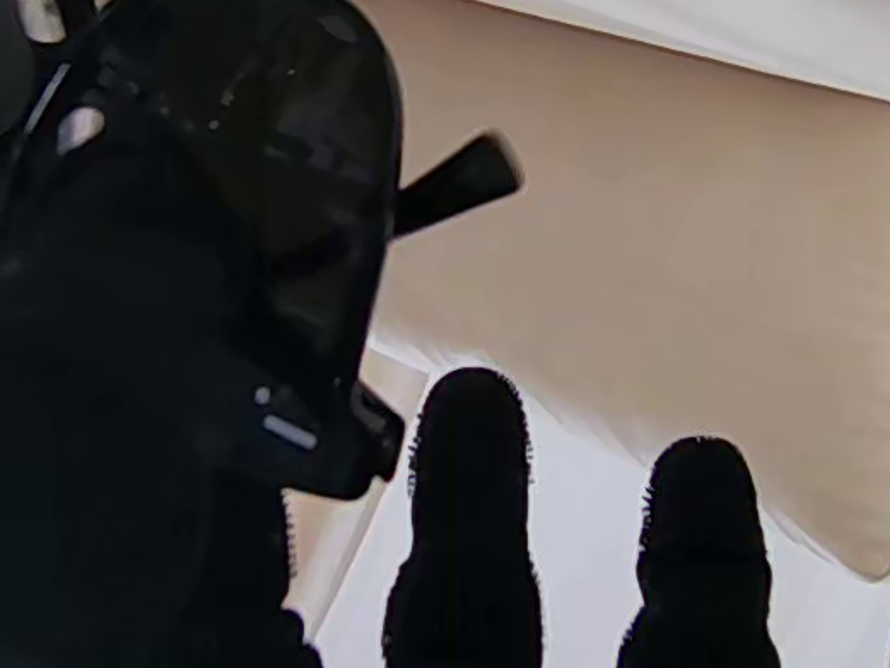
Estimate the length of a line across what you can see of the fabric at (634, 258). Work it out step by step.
Physical size ~ 20.3 cm
Edge pixels: (593, 429), (684, 57)
Apparent size = sqrt((684 - 593)**2 + (429 - 57)**2) = 383 px
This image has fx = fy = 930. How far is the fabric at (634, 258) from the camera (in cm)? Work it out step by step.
Depth = focal length * physical size / apparent size = 930 * 20.3 / 383 = 49.3 cm
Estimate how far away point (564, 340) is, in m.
0.510
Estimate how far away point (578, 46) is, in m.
0.512
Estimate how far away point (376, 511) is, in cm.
58.6
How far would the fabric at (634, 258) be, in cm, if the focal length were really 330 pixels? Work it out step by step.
Depth = focal length * physical size / apparent size = 330 * 20.3 / 383 = 17.5 cm
